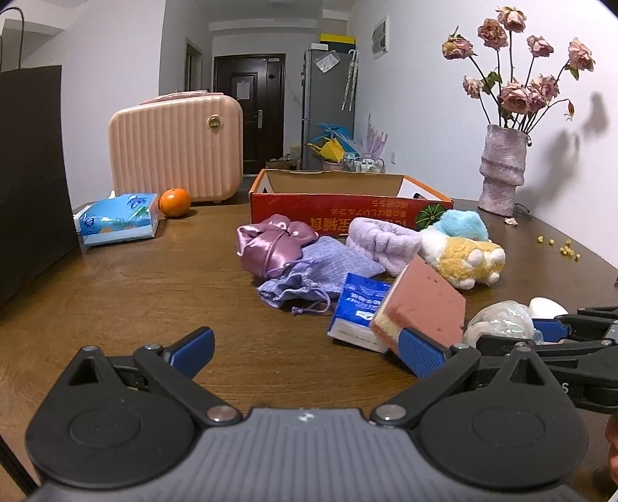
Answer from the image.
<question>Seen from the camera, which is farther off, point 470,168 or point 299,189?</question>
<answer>point 470,168</answer>
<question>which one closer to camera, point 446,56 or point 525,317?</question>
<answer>point 525,317</answer>
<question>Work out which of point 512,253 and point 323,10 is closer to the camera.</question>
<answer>point 512,253</answer>
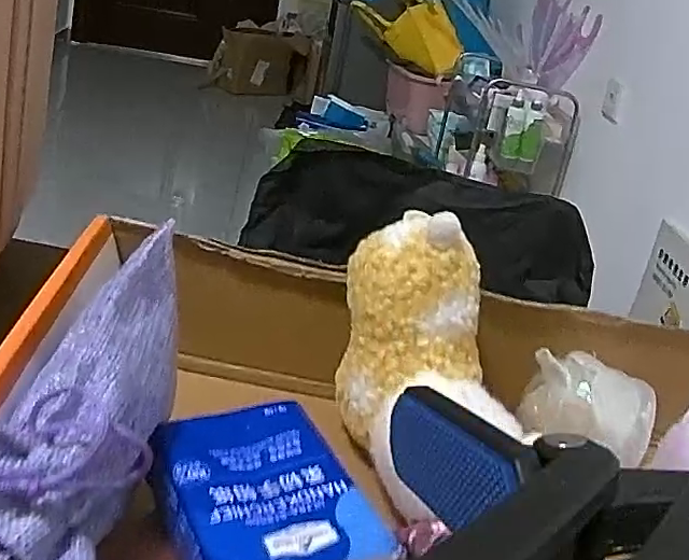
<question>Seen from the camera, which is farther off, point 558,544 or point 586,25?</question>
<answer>point 586,25</answer>
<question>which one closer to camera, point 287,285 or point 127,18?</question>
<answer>point 287,285</answer>
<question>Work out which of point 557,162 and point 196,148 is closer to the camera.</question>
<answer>point 557,162</answer>
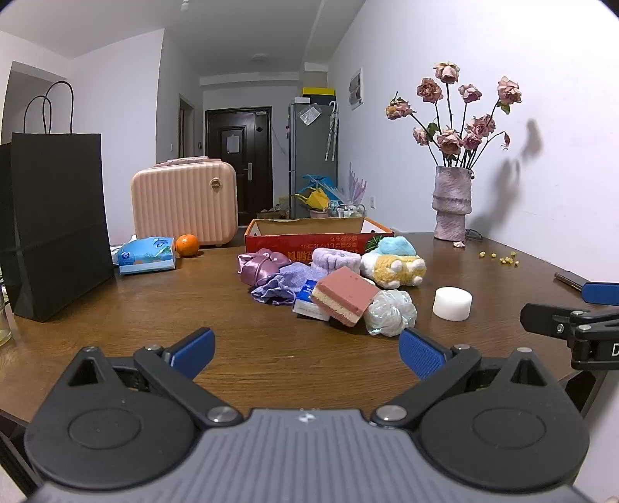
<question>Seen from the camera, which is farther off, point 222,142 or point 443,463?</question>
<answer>point 222,142</answer>
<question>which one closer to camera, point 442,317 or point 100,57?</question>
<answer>point 442,317</answer>
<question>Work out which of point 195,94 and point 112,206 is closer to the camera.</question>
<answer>point 112,206</answer>
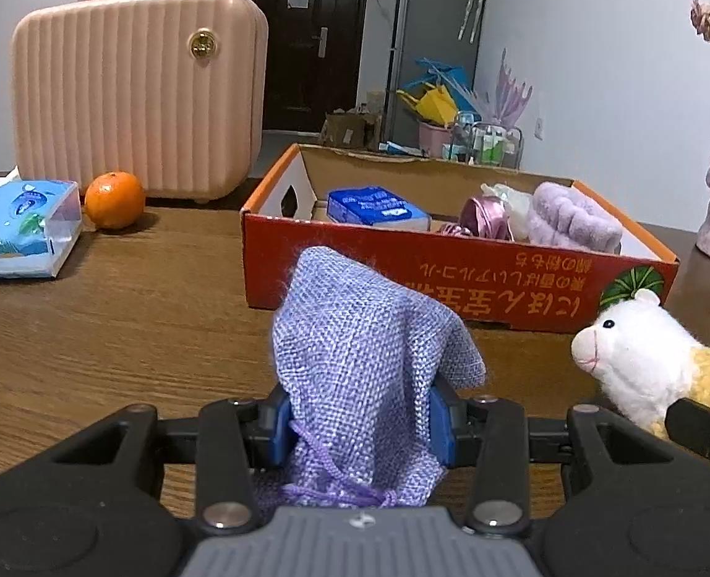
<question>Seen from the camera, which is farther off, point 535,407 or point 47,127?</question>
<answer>point 47,127</answer>
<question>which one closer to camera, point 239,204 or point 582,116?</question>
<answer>point 239,204</answer>
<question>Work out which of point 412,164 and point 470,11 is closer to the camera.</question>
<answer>point 412,164</answer>
